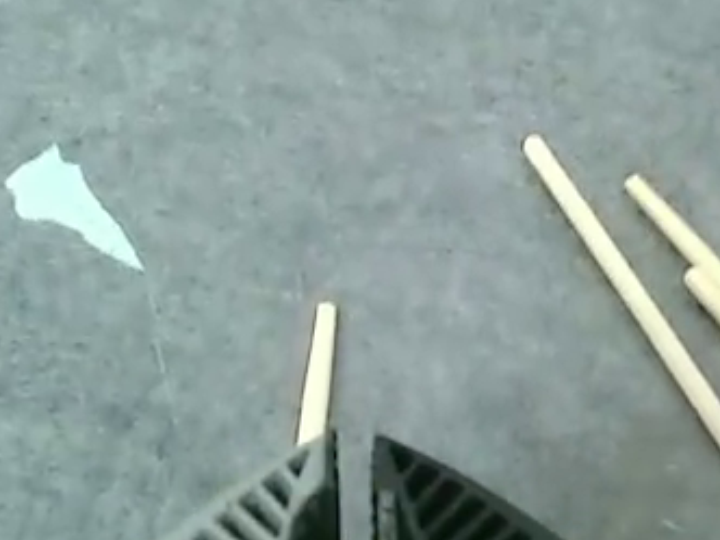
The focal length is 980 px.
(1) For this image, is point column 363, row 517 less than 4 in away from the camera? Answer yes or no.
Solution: No.
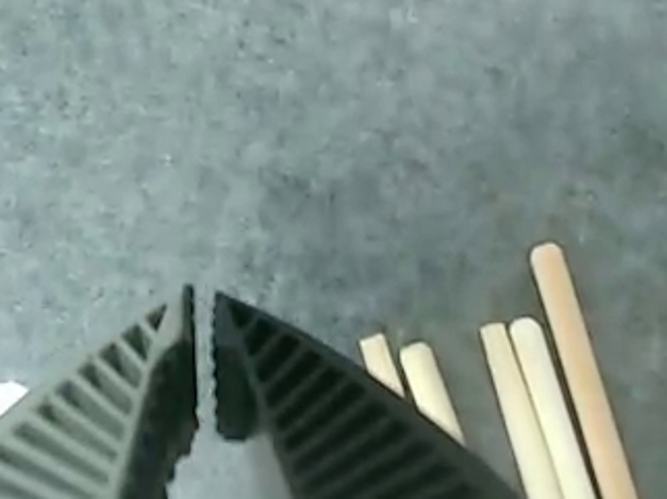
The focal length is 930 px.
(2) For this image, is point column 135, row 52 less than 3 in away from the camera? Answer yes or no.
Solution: No.
